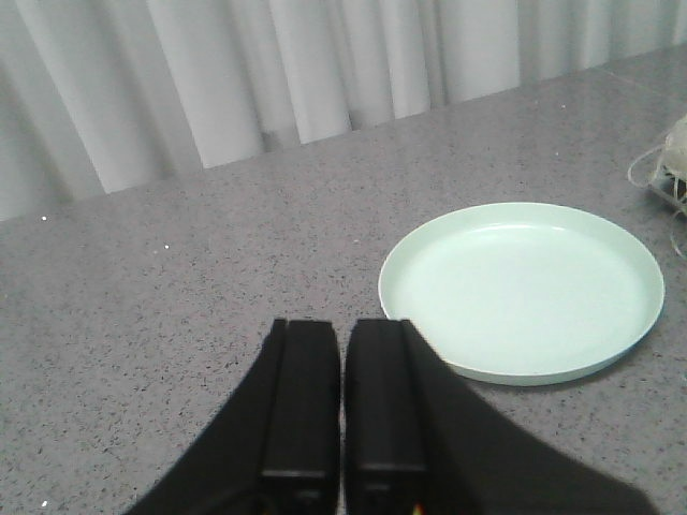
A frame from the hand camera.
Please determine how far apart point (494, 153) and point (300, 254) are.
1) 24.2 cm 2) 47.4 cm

1

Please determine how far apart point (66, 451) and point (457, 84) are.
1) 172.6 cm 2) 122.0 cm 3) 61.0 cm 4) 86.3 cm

3

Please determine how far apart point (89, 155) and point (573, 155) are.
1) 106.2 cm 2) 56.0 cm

2

